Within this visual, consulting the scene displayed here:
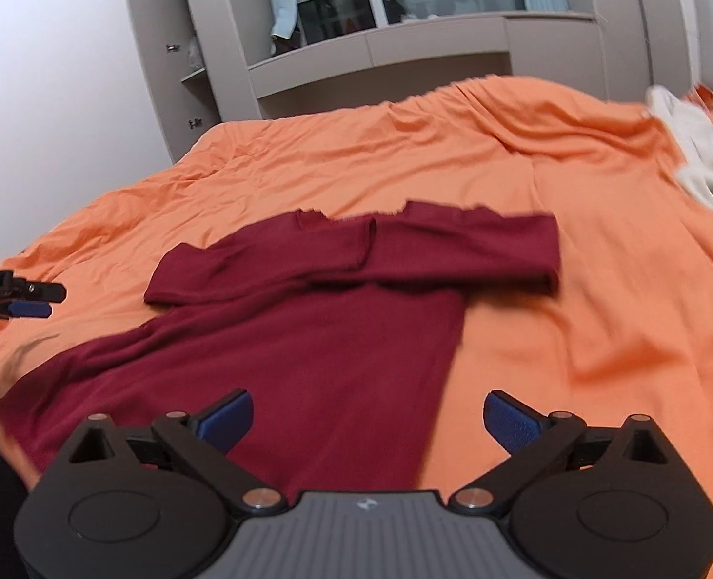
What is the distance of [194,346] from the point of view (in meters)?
0.28

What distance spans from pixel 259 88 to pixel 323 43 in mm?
464

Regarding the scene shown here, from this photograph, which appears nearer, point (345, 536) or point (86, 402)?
point (345, 536)

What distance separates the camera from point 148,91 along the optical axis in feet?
5.49

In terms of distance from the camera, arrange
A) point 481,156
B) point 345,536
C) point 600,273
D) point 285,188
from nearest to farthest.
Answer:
1. point 345,536
2. point 600,273
3. point 481,156
4. point 285,188

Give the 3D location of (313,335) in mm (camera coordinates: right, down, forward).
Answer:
(-33, 36, 282)

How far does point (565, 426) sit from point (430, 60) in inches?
76.45

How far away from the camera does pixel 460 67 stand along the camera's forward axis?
153.6 centimetres

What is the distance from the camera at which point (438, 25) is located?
4.422 ft

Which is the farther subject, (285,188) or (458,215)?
(285,188)

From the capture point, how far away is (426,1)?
1.90 meters

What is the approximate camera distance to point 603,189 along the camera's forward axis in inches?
16.05

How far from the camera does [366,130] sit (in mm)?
896

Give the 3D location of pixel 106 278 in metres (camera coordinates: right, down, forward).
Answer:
(-0.528, -0.029, 0.633)

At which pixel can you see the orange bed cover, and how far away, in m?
[584,309], 0.267 m

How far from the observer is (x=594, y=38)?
1111 millimetres

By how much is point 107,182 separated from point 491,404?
6.822ft

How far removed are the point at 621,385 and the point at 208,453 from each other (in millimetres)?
256
